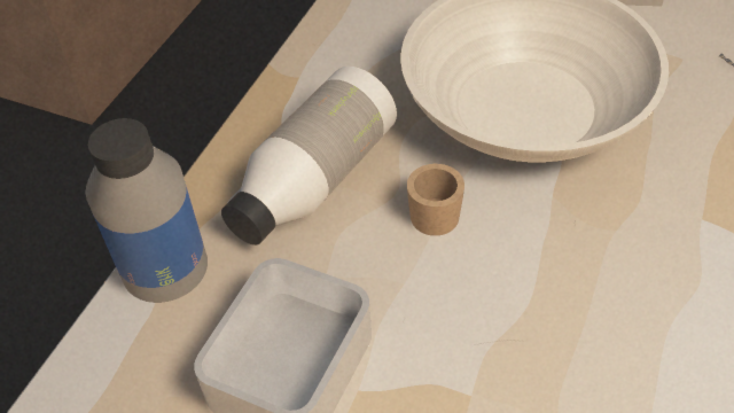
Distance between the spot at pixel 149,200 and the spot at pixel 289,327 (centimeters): 10.5
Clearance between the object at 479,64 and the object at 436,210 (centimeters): 1.7
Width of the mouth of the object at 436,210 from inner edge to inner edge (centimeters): 2.6
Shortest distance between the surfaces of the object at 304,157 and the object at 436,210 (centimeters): 3.8
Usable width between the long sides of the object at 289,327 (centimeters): 6.0
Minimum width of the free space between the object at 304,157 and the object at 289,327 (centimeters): 2.2
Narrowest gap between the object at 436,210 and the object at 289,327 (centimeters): 6.9
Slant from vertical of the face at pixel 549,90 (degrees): 90
